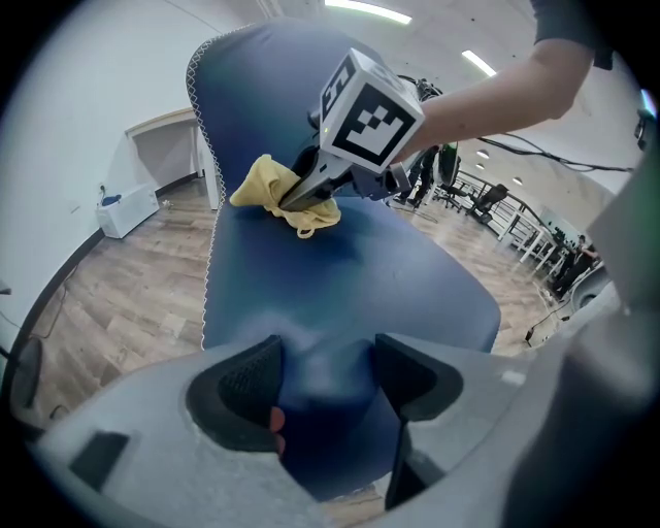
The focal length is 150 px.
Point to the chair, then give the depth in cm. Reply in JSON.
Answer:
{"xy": [339, 278], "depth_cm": 15.9}

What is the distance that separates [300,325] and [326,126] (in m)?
0.16

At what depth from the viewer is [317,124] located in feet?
0.43

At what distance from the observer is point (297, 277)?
0.15m

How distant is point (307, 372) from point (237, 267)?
0.11 meters

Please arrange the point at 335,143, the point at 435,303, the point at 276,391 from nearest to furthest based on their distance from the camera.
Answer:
the point at 276,391, the point at 335,143, the point at 435,303

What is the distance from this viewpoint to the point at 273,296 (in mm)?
127

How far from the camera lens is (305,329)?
0.11 metres

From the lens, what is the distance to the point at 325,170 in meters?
0.15

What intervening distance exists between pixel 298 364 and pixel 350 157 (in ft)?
0.54

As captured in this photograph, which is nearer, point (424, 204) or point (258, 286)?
point (258, 286)

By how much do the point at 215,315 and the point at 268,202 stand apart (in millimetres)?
157

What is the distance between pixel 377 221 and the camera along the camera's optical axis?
28.5 cm

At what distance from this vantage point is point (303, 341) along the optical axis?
10.5cm

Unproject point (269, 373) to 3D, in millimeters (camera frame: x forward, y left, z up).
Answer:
(68, 32, -59)

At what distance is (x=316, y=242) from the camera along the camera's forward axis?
0.642 ft

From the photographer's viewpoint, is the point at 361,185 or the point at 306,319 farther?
the point at 361,185

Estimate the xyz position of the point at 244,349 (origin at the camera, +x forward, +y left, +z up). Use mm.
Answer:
(61, 40, -41)
